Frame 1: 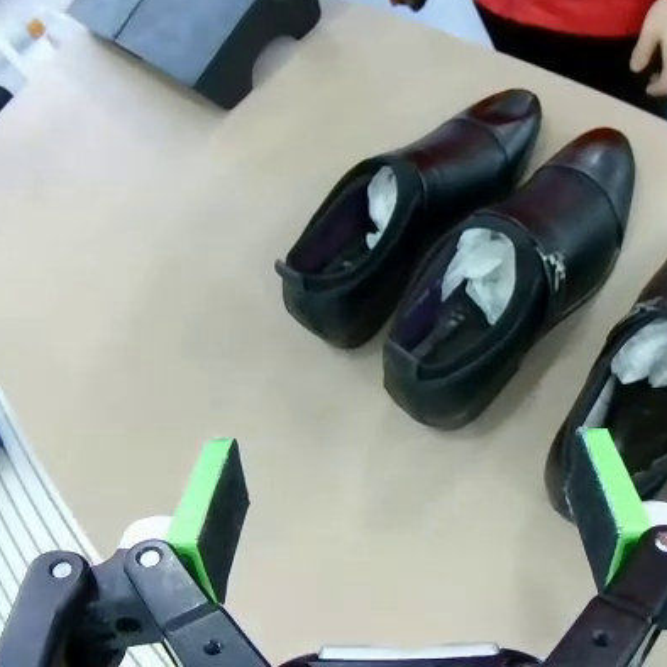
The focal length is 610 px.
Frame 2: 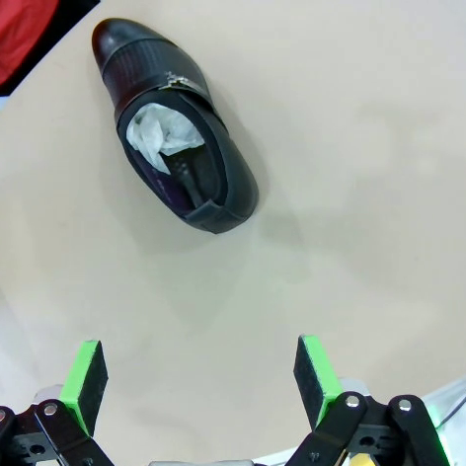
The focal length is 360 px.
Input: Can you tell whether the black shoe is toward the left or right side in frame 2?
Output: left
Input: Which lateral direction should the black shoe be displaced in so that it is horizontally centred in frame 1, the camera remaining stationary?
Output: left
